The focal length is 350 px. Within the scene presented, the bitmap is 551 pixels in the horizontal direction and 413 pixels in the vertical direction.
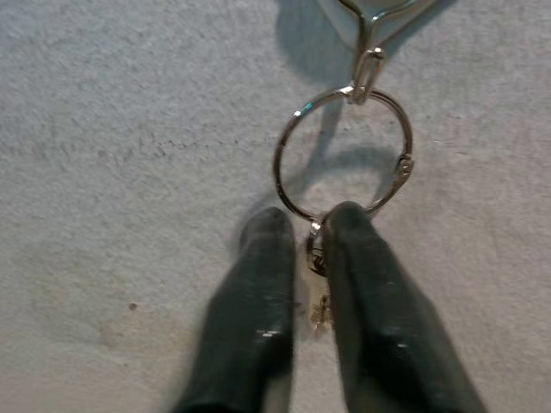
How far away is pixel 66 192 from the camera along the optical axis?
0.393 ft

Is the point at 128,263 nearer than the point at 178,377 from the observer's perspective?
Yes

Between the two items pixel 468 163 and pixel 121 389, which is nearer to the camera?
pixel 468 163

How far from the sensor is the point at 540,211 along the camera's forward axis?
0.10m

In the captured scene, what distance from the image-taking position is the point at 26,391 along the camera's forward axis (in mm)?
180

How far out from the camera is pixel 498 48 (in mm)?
86

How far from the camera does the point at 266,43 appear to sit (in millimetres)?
90

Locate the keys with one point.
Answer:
[319,315]

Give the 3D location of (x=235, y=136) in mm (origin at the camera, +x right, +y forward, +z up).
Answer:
(-12, 103, 20)

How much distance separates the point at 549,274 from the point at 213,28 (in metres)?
0.13

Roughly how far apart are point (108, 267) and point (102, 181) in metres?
0.04

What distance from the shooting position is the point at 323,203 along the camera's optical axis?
111mm

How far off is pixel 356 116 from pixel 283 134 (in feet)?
0.07

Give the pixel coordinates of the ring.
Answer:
(341, 154)

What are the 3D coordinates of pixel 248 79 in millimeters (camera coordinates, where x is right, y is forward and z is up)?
(-7, 95, 34)

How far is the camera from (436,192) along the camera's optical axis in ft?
0.34

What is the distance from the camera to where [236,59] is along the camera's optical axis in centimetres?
9.3

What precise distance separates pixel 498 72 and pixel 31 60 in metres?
0.13

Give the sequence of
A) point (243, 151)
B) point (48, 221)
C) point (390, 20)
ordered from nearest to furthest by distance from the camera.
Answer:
1. point (390, 20)
2. point (243, 151)
3. point (48, 221)
